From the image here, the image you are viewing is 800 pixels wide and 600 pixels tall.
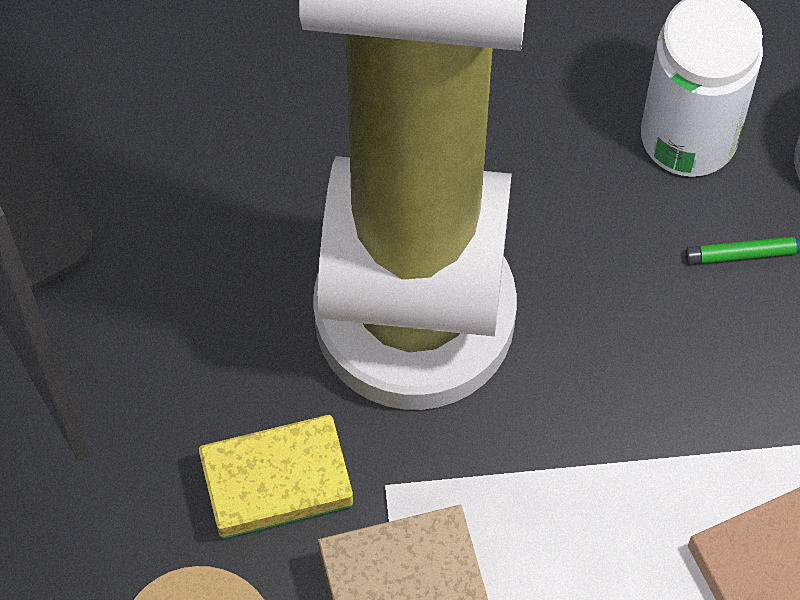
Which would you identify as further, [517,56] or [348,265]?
[517,56]

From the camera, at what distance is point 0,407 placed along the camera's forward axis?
1.563 m

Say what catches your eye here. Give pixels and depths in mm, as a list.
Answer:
- jar [701,85]: 1512 mm
- sponge [276,477]: 1516 mm

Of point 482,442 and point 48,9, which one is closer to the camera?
point 482,442

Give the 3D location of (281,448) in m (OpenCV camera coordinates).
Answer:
(-0.073, 0.092, 1.524)

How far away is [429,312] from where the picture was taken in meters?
1.453

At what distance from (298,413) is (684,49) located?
33.2 cm

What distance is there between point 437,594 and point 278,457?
0.133 m

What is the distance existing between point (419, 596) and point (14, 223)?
369mm

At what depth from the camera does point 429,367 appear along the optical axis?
1536mm

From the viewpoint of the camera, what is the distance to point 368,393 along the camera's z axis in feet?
5.088

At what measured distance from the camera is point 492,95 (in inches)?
64.93

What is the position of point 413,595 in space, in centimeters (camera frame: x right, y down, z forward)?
(0.8, 17.7, 147.7)

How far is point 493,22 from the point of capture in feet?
3.800

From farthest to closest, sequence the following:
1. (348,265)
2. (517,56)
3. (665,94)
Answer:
1. (517,56)
2. (665,94)
3. (348,265)

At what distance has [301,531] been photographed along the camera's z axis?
1531 mm

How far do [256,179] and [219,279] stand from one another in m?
0.075

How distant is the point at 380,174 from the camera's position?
1336 millimetres
